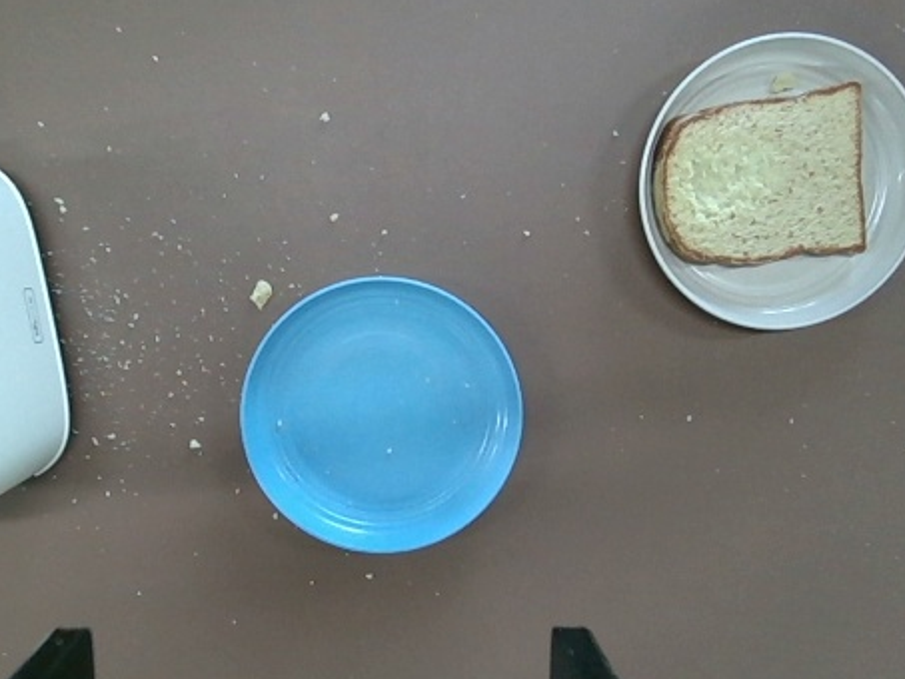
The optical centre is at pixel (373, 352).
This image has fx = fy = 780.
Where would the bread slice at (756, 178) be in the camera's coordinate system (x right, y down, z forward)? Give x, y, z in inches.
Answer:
(10.2, -4.6, 20.5)
